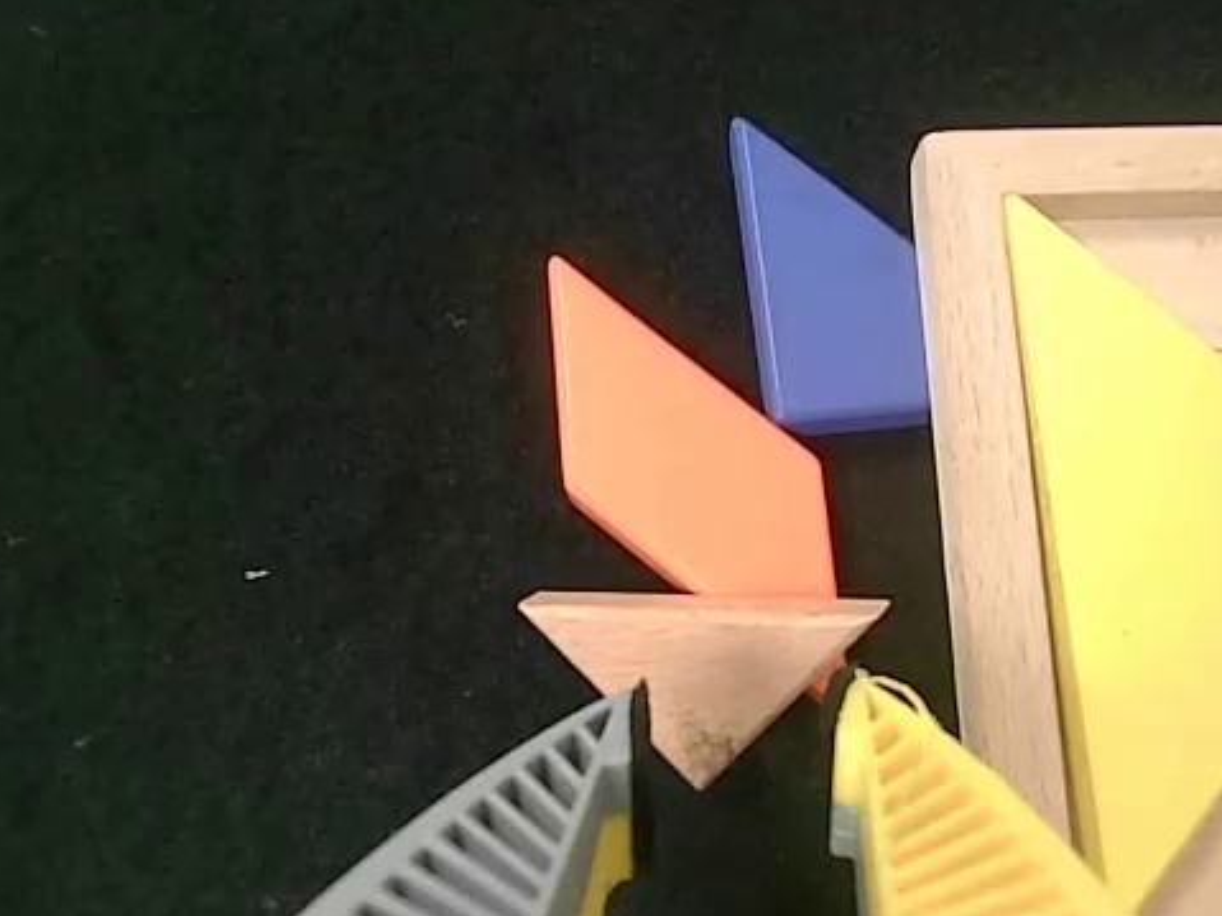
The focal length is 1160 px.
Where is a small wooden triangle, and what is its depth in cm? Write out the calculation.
Pixel: (705, 667)
Opposite edges: (697, 789), (703, 598)
Apparent size = sqrt((703 - 697)^2 + (789 - 598)^2) = 191 px
True size: about 2.5 cm
Depth = focal length * true size / apparent size = 1160 * 2.5 / 191 = 15.2 cm
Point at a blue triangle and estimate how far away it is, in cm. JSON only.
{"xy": [825, 294], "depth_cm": 16.5}
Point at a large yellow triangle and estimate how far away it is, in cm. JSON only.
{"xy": [1169, 537], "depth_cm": 15.2}
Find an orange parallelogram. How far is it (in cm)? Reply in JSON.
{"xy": [687, 460], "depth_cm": 15.8}
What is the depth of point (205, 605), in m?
0.160
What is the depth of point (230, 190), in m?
0.175
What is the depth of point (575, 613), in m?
0.151
